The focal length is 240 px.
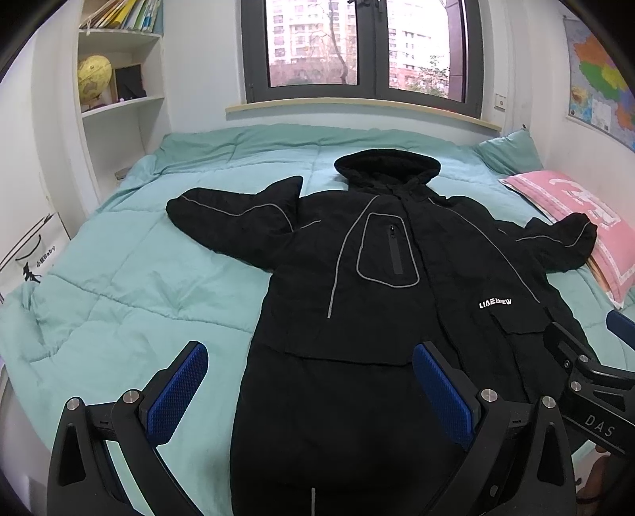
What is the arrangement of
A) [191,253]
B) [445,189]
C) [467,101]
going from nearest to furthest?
1. [191,253]
2. [445,189]
3. [467,101]

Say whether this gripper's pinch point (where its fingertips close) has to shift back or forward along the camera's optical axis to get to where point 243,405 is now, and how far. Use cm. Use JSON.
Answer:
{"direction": "forward", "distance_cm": 8.7}

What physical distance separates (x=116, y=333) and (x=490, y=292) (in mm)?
609

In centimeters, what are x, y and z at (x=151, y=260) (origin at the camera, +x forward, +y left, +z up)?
(41.8, 32.9, 1.8)

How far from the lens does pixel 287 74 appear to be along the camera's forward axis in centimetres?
91.2

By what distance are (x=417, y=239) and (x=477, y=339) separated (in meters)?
0.219

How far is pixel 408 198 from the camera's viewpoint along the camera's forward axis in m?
0.527

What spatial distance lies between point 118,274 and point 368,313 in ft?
1.602

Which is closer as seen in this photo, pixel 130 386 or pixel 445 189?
pixel 130 386

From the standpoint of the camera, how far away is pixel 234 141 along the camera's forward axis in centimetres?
93.3

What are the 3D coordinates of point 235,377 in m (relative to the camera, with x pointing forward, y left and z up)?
(0.254, 0.091, -0.124)

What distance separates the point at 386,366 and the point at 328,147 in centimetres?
88.6

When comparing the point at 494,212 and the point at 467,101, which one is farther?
the point at 467,101

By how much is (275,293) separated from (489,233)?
455mm

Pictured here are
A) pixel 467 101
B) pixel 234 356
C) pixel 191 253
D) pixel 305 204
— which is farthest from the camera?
pixel 467 101

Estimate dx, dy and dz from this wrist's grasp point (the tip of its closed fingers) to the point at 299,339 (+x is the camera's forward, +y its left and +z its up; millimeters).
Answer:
(150, 18, -48)

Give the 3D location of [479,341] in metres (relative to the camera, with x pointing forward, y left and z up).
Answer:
(0.263, -0.220, -0.096)

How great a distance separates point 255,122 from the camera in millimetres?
954

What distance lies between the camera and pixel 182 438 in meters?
0.188

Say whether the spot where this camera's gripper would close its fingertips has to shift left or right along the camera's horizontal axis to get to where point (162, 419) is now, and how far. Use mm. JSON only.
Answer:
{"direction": "left", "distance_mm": 52}

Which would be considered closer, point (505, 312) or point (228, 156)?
point (505, 312)

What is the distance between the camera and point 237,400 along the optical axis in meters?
0.232

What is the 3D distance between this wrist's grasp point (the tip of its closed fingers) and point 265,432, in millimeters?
148

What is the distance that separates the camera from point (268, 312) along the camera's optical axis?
1.024 ft

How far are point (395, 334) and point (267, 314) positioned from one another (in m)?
0.164

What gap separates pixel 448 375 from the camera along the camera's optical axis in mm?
78

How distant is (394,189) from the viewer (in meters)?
0.557
